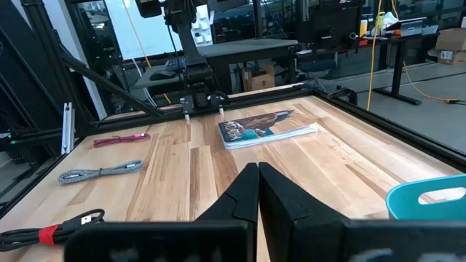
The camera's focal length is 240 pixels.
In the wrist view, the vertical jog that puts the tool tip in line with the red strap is 17.5 centimetres down.
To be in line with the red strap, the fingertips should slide 26.0 centimetres to the left.
